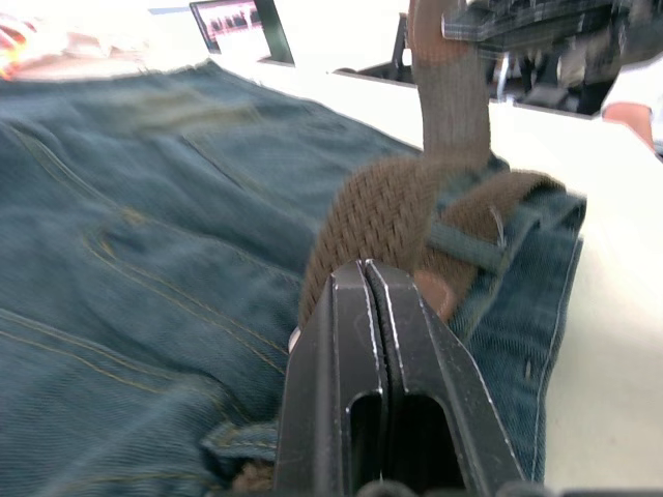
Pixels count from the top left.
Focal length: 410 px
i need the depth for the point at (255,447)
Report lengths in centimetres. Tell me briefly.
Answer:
The point at (255,447) lies at roughly 11.1 centimetres from the camera.
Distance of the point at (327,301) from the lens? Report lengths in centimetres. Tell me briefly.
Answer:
Seen from the camera, the point at (327,301) lies at a depth of 7.3 centimetres.
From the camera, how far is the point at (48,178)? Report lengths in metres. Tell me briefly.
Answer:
The point at (48,178) sits 0.218 metres from the camera.
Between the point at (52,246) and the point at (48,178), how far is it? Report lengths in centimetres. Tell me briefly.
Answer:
The 3D distance between the point at (48,178) and the point at (52,246) comes to 6.2 centimetres.
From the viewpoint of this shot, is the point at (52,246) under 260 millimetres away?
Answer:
yes
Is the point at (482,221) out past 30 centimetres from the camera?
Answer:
no
